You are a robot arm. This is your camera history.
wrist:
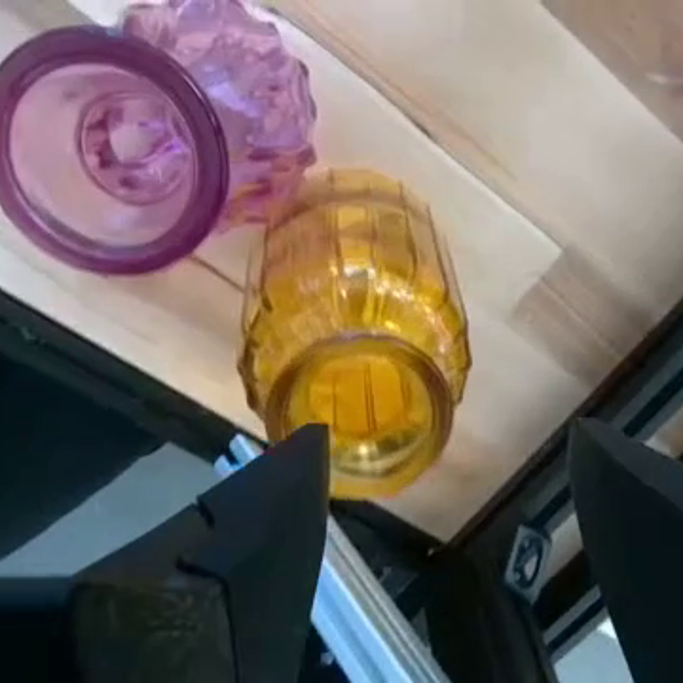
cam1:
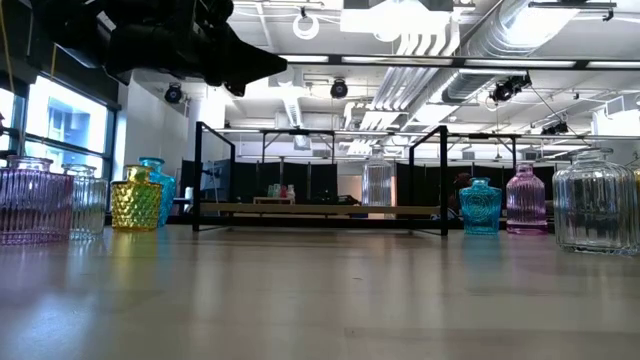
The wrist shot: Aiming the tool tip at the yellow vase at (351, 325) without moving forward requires 1.9 centimetres to the left and 1.7 centimetres up.
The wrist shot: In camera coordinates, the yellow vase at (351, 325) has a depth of 12.0 centimetres.
